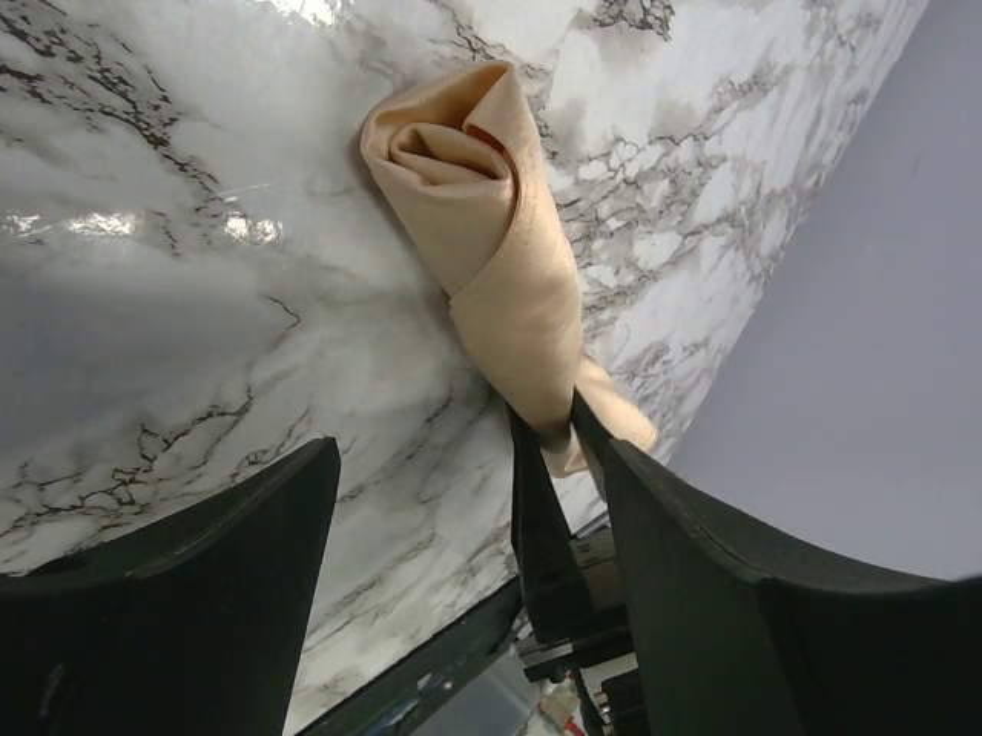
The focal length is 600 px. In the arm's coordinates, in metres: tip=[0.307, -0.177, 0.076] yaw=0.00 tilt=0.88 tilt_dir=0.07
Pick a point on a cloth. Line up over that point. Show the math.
Cloth: pixel (451, 149)
Where the gripper would land: (311, 341)
Offset right in the picture ≈ 0.046 m
Offset up in the picture ≈ 0.046 m
Picture right, in the arm's axes = (cos(yaw), sin(yaw)) = (cos(0.00), sin(0.00)) = (1.000, 0.000)
Picture up, in the arm's axes = (-sin(yaw), cos(yaw)) = (0.000, 1.000)
Move = offset right × picture right + offset up × picture up = 0.046 × (1.000, 0.000) + 0.046 × (0.000, 1.000) = (0.046, 0.046) m
Target = tip + move = (0.307, -0.177) + (0.046, 0.046) = (0.353, -0.131) m
Distance to move = √(0.046² + 0.046²) = 0.065 m
Lined up before the move (within 0.02 m)? 0.065 ≥ 0.02, so no
